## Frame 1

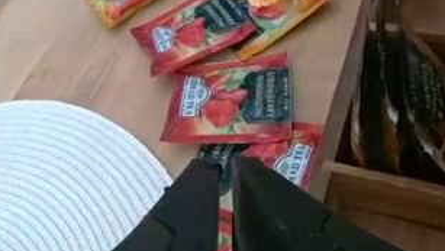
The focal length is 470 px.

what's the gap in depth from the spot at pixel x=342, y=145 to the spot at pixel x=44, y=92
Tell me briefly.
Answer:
13.9 cm more distance.
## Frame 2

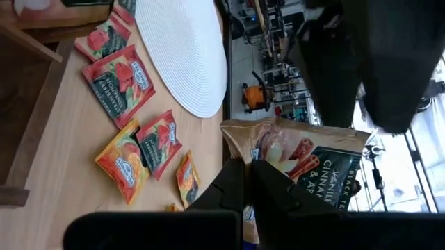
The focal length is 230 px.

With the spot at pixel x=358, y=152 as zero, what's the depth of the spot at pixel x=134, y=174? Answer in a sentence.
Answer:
The spot at pixel x=134, y=174 sits 11.1 cm further back.
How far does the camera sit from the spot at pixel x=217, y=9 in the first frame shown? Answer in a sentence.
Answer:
The spot at pixel x=217, y=9 in the first frame shown sits about 32.5 cm away.
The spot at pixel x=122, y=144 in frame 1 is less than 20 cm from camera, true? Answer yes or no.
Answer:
No.
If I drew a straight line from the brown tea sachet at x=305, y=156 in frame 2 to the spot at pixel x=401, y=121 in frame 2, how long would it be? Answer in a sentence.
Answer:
My estimate is 4.3 cm.
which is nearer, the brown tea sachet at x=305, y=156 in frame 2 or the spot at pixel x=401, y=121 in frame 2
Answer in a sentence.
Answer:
The spot at pixel x=401, y=121 in frame 2 is the nearer one.
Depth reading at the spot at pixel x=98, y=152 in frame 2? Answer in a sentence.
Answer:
The depth is 20.0 cm.
